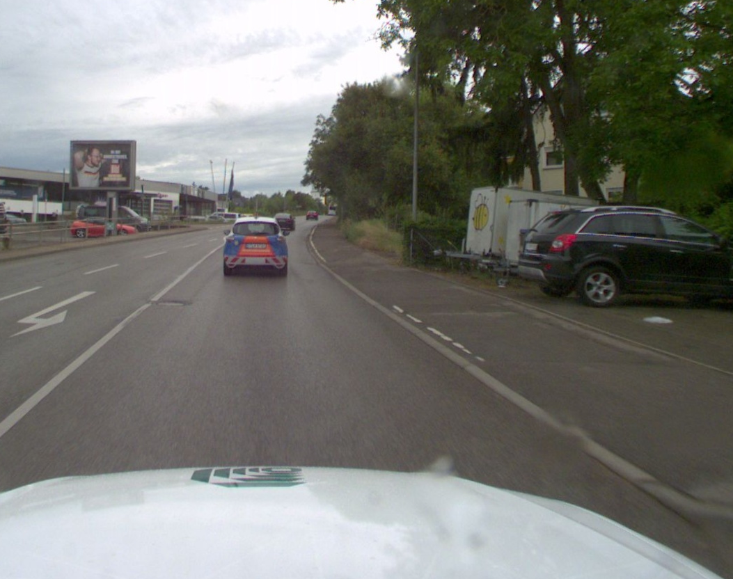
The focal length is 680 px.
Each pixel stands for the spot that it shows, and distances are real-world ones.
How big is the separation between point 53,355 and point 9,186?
223ft

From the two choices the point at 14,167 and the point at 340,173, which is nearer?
the point at 340,173

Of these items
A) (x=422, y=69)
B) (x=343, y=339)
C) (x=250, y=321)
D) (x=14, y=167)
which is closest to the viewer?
(x=343, y=339)

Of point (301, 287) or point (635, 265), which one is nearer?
point (635, 265)

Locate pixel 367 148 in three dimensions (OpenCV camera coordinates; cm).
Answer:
(-21, -856, 4147)

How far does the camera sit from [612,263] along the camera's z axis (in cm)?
1264

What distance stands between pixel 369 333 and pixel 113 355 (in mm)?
3373

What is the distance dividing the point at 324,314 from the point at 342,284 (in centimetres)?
486

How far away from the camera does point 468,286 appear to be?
1482 cm

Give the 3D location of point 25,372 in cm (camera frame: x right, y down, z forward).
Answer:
(-333, 82, 619)

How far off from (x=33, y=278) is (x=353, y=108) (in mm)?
33204

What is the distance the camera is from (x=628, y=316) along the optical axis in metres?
11.0

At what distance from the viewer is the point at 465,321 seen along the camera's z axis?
33.3 feet

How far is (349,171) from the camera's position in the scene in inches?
1734

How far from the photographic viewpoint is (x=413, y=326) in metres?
9.59

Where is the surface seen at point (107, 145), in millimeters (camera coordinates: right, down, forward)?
(-14711, -7967, 35523)

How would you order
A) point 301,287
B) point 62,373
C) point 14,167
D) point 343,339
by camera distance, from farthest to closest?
point 14,167, point 301,287, point 343,339, point 62,373

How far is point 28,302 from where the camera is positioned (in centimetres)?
1056

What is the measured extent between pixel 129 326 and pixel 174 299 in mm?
3233

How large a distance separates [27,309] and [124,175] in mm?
28010

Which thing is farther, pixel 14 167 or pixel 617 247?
pixel 14 167

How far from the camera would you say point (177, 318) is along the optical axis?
31.8ft

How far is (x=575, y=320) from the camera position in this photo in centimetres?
1048
